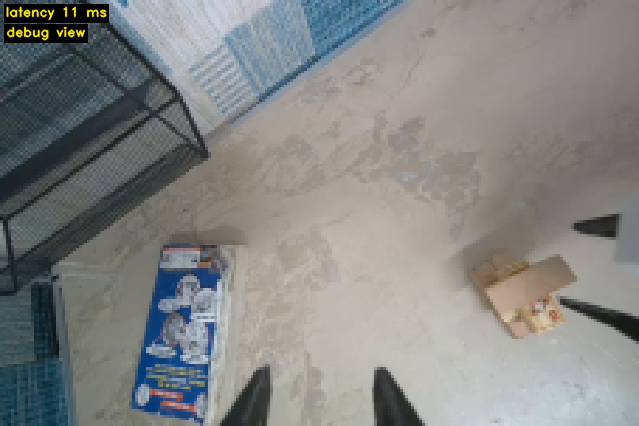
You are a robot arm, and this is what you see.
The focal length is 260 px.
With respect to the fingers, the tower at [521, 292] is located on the right.
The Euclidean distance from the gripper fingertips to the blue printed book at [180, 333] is 12.4 in.
